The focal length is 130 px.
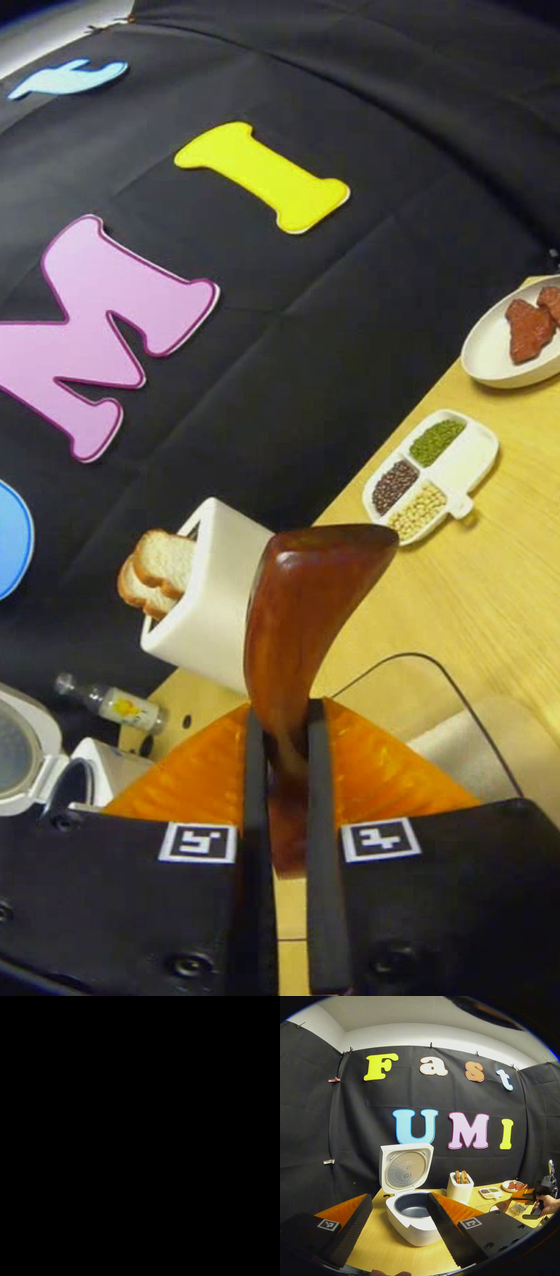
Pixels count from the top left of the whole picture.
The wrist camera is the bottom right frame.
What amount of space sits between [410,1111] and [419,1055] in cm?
62.1

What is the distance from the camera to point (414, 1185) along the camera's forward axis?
0.55m

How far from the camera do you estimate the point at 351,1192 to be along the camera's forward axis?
823 millimetres

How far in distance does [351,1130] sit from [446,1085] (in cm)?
84.7

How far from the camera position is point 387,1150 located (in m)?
0.41

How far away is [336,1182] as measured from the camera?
76.5cm

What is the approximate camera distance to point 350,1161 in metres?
0.83

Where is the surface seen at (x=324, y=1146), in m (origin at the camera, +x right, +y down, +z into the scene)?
(-0.678, 0.080, 0.700)

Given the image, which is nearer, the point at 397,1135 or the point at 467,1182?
the point at 467,1182

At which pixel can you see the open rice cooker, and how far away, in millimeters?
[410, 1213], 463 millimeters

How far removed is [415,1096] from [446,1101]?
0.25m

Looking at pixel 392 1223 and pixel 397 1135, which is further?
pixel 397 1135

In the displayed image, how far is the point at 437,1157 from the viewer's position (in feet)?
3.01

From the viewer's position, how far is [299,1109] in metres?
0.46

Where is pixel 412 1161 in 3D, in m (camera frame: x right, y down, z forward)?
(-0.028, 0.121, 0.502)

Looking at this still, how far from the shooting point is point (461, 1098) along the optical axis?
0.91m

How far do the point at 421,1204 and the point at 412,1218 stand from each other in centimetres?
20.3
